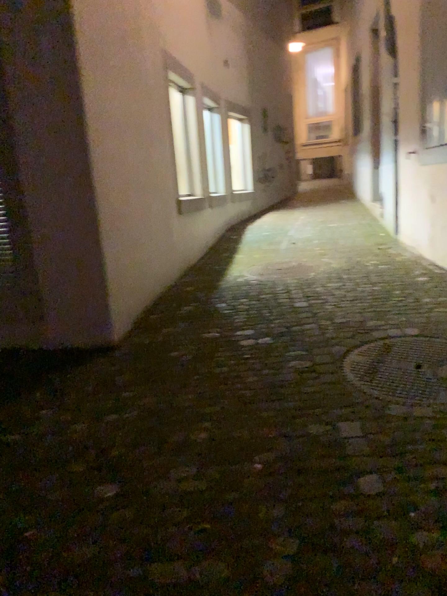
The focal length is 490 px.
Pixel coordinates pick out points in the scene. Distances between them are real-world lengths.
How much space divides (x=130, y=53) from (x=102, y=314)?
197 centimetres

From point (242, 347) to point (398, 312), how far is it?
1.06 m

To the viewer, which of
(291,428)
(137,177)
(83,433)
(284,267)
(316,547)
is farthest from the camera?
(284,267)

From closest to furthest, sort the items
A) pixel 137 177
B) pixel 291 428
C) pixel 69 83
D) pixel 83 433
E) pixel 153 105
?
pixel 291 428
pixel 83 433
pixel 69 83
pixel 137 177
pixel 153 105

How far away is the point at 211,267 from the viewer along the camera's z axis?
16.0 ft

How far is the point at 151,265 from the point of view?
13.0ft

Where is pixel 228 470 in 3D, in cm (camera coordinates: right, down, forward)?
(2, 67, 185)

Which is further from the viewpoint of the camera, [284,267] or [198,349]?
[284,267]

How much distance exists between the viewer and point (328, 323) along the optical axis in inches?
121

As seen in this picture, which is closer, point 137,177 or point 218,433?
point 218,433

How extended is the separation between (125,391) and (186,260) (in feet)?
8.27

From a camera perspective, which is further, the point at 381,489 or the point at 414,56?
the point at 414,56

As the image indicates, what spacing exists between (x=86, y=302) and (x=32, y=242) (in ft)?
1.79

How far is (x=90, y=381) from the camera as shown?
2.74m

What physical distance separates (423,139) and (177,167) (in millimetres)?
2218

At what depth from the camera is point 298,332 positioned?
3.00 m

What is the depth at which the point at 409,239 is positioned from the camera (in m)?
4.71

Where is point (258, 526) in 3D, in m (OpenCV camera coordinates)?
(0.11, 0.74, 1.56)

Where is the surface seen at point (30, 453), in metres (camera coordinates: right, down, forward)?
(-0.84, 0.71, 2.15)

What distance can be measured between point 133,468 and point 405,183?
393cm

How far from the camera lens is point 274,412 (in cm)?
221

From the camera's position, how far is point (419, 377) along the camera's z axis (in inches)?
93.5

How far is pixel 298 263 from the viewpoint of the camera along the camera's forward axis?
467 cm
